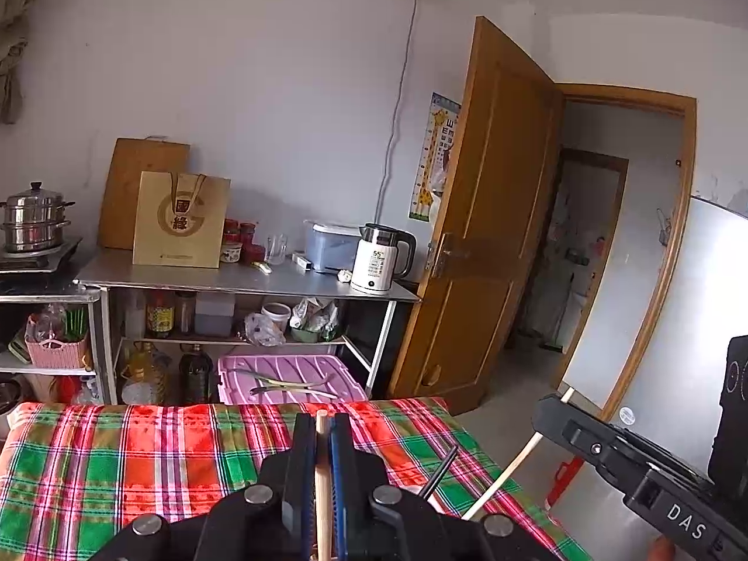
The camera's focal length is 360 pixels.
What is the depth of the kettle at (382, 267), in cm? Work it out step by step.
Physical size ~ 24.1 cm
Edge pixels: (378, 293), (389, 227)
Size in pixels = sqrt((389 - 378)**2 + (293 - 227)**2) = 67 px
Depth = focal length * physical size / size in pixels = 360 * 24.1 / 67 = 129.5 cm
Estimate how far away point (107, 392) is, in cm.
106.5
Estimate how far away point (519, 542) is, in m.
0.058
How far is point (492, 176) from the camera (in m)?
1.285
